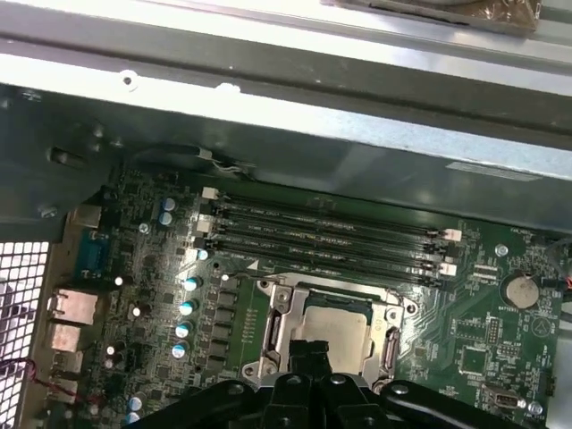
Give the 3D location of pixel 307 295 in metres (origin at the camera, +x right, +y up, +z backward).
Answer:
(0.014, -0.047, -0.217)

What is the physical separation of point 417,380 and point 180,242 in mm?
173

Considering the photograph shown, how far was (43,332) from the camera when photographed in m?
0.19

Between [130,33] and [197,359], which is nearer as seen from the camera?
[130,33]

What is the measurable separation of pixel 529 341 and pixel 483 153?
20.5cm

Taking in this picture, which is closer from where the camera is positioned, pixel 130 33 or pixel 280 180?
pixel 130 33

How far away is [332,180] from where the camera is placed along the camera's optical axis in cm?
19.8

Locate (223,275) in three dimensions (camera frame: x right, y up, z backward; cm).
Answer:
(-3.7, -3.5, -22.0)

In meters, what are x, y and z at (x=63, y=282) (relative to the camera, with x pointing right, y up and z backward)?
(-0.128, -0.037, -0.204)

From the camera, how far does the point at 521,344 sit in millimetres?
223

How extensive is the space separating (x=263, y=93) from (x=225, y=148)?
10.1 centimetres

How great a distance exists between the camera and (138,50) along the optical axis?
79 millimetres

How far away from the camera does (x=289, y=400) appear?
0.325ft

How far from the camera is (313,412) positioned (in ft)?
0.34

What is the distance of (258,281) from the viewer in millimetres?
224

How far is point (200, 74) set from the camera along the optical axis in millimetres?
80

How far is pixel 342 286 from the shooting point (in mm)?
223

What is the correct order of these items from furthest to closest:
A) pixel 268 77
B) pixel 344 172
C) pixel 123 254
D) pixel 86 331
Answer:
pixel 123 254 > pixel 86 331 > pixel 344 172 > pixel 268 77

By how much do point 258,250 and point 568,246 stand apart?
19.9 centimetres

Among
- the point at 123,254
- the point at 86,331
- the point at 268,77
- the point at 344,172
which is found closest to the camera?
the point at 268,77

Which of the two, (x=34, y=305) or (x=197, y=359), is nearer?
(x=34, y=305)

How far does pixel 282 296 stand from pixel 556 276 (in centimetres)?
17.6

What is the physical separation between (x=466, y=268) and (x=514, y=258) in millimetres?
32
